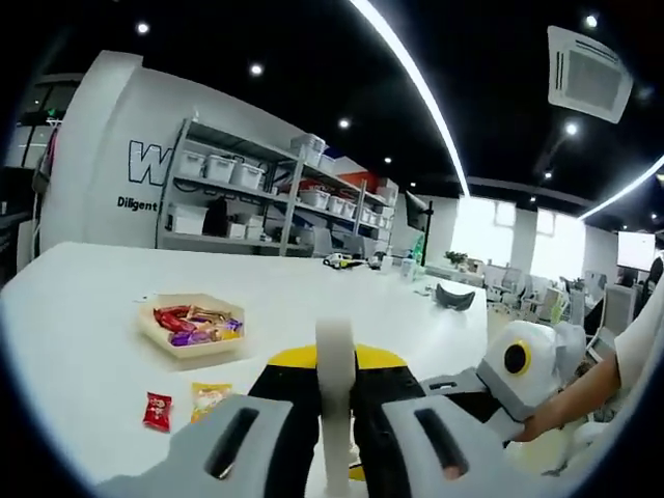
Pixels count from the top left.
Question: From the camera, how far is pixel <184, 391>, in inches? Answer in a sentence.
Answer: Pixel <184, 391> is at a depth of 6.7 in.

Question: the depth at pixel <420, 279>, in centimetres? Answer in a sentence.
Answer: Seen from the camera, pixel <420, 279> lies at a depth of 143.1 cm.

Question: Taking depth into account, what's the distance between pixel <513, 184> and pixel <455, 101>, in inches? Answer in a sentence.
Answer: Measured in 3D, the distance from pixel <513, 184> to pixel <455, 101> is 116.9 in.

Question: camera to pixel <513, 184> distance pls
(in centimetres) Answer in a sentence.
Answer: Pixel <513, 184> sits 362.2 cm from the camera.

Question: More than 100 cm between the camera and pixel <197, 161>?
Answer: yes

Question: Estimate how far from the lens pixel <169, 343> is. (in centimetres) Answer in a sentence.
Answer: Pixel <169, 343> has a depth from the camera of 20.7 cm.

